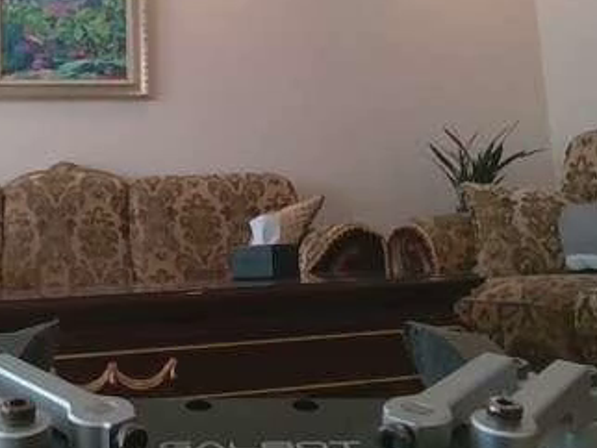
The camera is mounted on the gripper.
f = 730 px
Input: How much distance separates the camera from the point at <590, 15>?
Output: 3708 millimeters
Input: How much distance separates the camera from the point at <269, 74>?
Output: 3535 millimeters
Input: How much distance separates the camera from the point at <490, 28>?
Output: 3968 millimeters
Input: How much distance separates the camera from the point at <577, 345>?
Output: 1779 millimeters
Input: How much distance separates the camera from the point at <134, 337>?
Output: 1266 millimeters
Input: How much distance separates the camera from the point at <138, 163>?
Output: 3299 millimeters
